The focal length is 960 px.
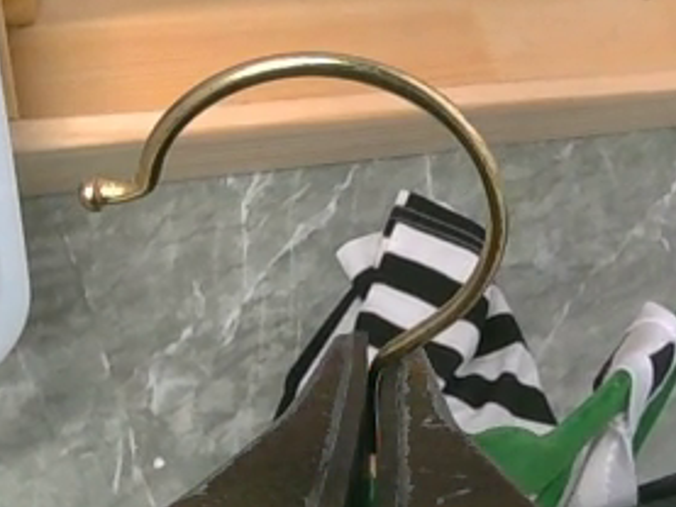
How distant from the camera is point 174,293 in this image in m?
0.494

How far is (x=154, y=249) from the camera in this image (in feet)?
1.642

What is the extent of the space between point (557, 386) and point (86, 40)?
0.321 meters

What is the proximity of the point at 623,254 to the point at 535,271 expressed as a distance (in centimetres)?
6.3

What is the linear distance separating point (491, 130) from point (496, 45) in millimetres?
76

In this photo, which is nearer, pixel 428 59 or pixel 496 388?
pixel 496 388

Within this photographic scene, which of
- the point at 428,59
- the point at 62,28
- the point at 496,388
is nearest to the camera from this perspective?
the point at 496,388

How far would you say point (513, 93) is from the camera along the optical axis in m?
0.528

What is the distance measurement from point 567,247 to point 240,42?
0.740 ft

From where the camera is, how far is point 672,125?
613mm

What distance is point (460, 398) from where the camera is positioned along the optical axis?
48.3 cm

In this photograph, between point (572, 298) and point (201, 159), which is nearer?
point (201, 159)

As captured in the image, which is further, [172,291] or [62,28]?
[62,28]

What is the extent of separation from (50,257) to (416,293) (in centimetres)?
18.3

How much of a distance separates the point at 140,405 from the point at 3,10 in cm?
21.4

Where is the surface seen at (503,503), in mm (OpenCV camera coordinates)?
(15, 22, 83)

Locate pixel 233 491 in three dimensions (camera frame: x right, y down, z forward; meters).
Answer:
(-0.009, 0.022, 0.088)

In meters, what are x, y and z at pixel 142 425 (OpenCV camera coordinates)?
(-0.092, 0.082, 0.467)

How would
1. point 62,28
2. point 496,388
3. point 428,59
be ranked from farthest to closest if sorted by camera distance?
point 428,59, point 62,28, point 496,388

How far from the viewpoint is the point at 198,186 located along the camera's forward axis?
51.9cm

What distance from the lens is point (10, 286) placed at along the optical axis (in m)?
0.369

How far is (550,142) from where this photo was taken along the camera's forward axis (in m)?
0.588

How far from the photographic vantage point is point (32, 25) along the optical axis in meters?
0.524
